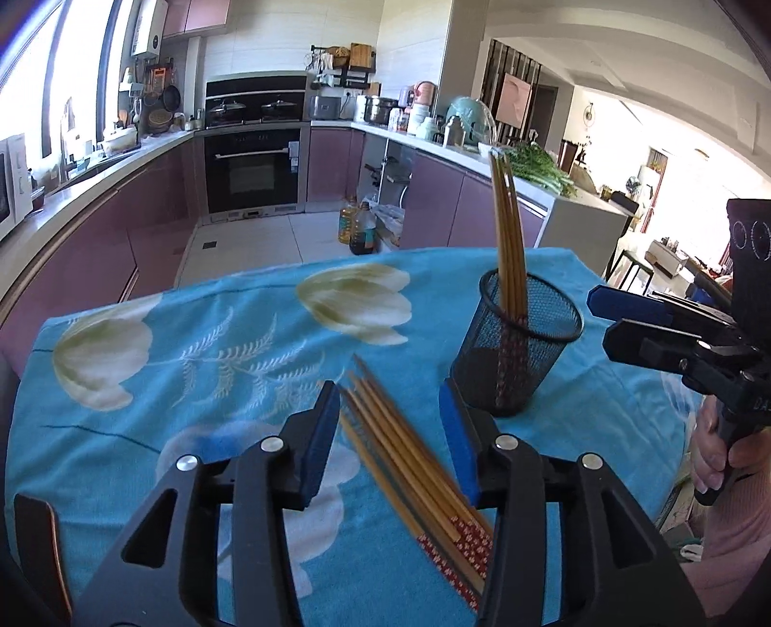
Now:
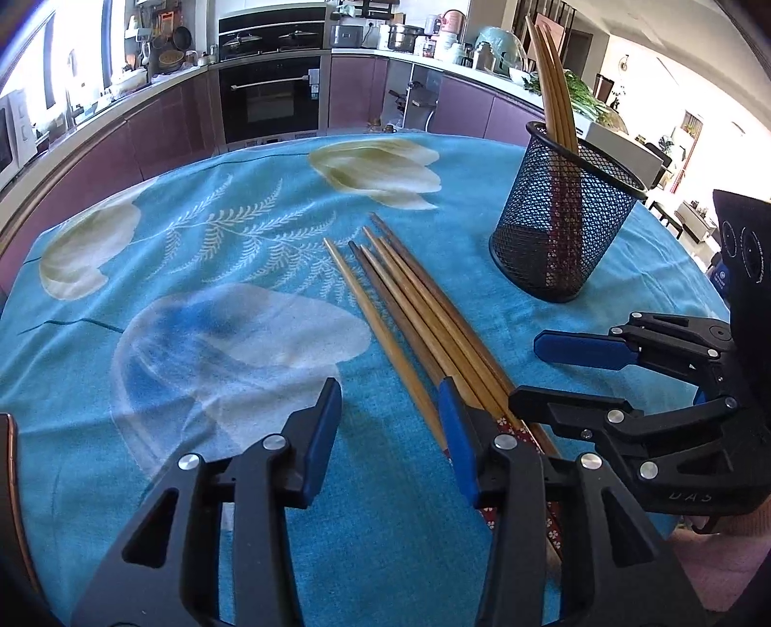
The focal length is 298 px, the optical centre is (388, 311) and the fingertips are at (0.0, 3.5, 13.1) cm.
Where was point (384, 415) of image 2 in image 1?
[373, 517]
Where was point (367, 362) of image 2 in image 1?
[358, 482]
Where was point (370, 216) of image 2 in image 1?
[353, 356]
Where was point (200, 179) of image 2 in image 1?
[204, 308]
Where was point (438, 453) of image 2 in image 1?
[412, 540]
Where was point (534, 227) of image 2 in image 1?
[487, 355]
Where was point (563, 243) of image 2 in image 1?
[510, 372]
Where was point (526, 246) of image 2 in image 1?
[479, 376]
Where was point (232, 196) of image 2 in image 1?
[235, 332]
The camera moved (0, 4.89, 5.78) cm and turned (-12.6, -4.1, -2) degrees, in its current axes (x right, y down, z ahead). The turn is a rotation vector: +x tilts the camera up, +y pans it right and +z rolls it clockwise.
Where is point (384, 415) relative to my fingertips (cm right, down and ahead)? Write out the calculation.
In image 1: (373, 517)
Lens distortion: too large to triangulate
Depth ≈ 12.3 cm
Right of the camera ≈ -0.2 cm
Down from the camera ≈ 4.5 cm
From the fingertips = (right, down, depth) − fingertips = (-0.2, 4.5, 12.3) − (0.0, 3.5, 13.1) = (-0.2, 1.0, -0.8) cm
Is that point where the fingertips would close? yes
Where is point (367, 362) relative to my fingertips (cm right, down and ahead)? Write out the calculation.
In image 1: (358, 482)
Lens distortion: too large to triangulate
Depth ≈ 13.8 cm
Right of the camera = (x − centre x) × depth ÷ focal length = (367 − 388) × 13.8 ÷ 298 = -1.0 cm
Down from the camera = (y − centre y) × depth ÷ focal length = (362 − 311) × 13.8 ÷ 298 = 2.4 cm
From the fingertips = (right, down, depth) − fingertips = (-1.0, 2.4, 13.8) − (0.0, 3.5, 13.1) = (-1.0, -1.1, 0.7) cm
Is that point where the fingertips would close? maybe
